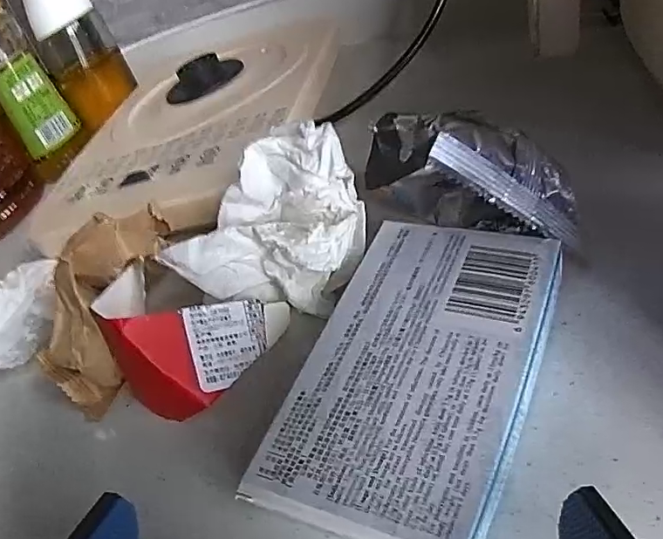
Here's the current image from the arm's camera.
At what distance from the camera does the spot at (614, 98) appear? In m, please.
0.245 meters

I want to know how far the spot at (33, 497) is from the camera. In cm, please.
17.6 centimeters

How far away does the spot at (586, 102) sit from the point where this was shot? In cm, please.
24.8 centimeters

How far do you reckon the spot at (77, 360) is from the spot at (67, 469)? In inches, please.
1.8 inches

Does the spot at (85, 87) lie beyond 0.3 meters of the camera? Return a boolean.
true

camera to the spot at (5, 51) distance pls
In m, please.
0.329 meters

